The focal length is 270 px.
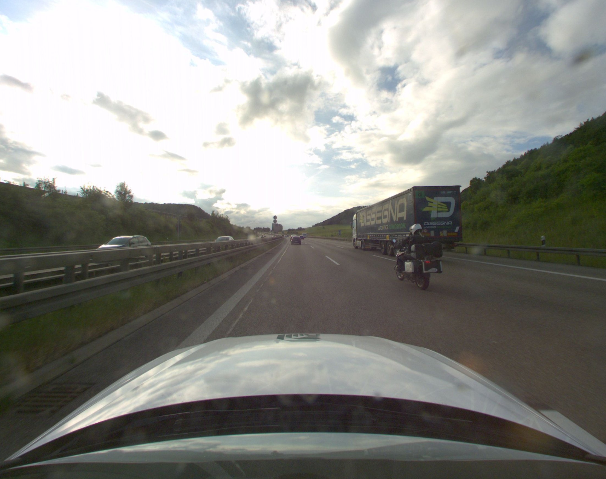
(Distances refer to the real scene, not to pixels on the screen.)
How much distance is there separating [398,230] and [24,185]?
33.7 m

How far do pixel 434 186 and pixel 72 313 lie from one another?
14.3 meters

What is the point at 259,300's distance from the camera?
252 inches

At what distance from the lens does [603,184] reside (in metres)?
22.2

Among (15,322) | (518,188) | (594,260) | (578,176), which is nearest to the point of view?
(15,322)

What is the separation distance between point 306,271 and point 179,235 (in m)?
57.1

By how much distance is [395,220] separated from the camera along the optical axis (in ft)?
56.5

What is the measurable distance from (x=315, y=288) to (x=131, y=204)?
52.6 metres

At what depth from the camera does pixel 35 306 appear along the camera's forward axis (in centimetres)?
328

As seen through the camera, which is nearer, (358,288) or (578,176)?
(358,288)

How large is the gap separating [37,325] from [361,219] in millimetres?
24593

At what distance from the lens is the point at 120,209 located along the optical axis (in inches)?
1672

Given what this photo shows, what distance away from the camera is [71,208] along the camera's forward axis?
2868cm

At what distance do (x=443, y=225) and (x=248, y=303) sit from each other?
4.76 metres

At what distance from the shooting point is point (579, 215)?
20129 mm

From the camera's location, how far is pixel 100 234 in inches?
1245

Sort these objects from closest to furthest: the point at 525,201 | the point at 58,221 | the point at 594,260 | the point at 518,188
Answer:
the point at 594,260 → the point at 58,221 → the point at 525,201 → the point at 518,188

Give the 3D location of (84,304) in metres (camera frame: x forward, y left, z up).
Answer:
(4.11, 3.45, -1.01)

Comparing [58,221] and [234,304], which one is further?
[58,221]

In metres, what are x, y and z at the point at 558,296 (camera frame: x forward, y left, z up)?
(6.46, -5.99, -1.31)

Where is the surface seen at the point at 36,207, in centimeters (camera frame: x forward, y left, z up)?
(2885, 3000, 355)

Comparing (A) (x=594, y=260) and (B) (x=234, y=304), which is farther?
(A) (x=594, y=260)

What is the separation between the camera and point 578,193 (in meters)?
24.9
